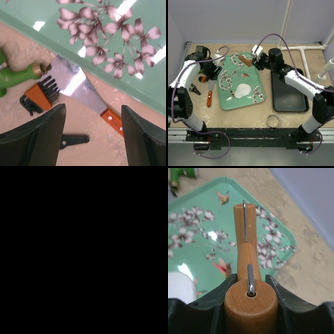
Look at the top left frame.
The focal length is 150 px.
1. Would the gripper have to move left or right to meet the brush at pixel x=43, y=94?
Left
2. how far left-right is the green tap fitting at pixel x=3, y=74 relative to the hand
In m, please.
Left: 0.146 meters
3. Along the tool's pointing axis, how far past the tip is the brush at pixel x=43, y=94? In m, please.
0.078 meters
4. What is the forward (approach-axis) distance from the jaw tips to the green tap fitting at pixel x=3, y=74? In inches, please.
3.4 inches
